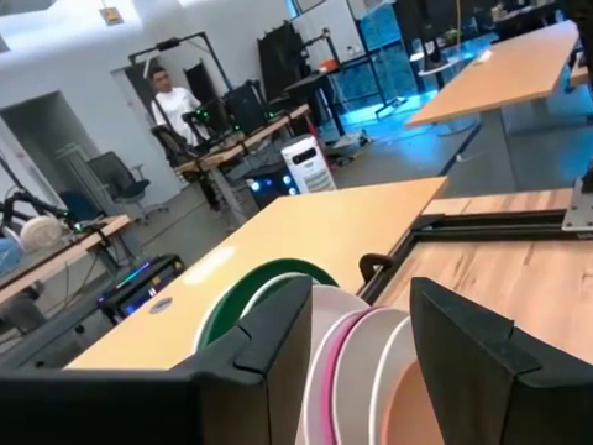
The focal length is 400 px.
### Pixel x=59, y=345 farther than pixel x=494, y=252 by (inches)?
~62.3 in.

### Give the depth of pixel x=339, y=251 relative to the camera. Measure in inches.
~39.3 in.

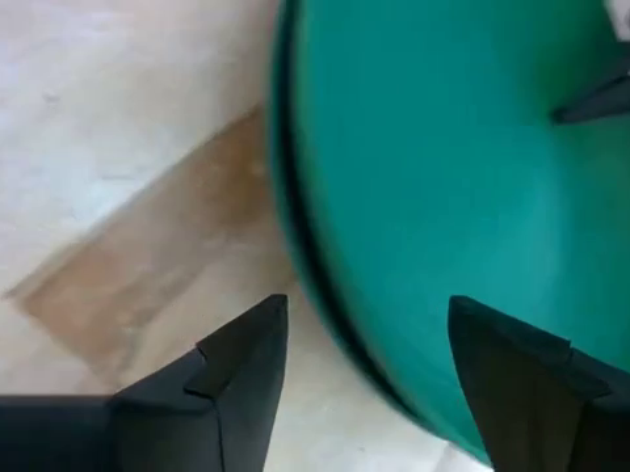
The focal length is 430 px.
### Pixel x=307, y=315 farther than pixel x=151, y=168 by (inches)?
~1.1 in.

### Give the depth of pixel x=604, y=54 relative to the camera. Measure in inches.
~9.0 in.

